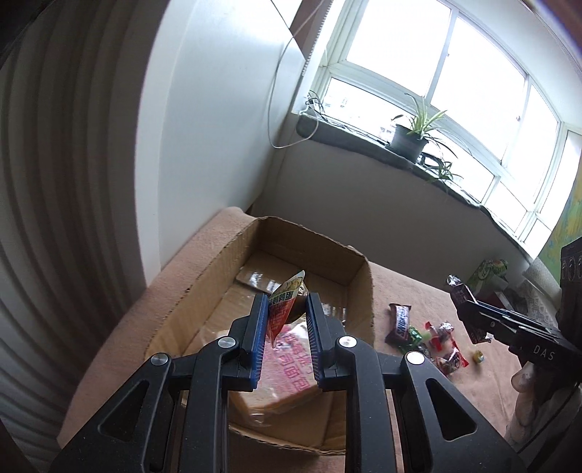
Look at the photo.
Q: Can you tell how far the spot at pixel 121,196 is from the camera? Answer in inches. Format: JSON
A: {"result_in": 6.3}
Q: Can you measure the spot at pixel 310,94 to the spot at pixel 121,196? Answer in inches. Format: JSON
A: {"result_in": 40.9}
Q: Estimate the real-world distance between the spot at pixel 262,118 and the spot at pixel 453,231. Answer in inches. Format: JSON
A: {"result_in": 34.1}
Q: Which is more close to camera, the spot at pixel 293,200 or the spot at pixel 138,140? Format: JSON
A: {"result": "spot at pixel 138,140"}
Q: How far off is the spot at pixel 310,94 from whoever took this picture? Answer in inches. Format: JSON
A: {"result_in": 35.8}
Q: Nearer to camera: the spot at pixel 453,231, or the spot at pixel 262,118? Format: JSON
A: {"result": "spot at pixel 262,118"}
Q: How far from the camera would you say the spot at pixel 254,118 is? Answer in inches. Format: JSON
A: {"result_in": 15.9}
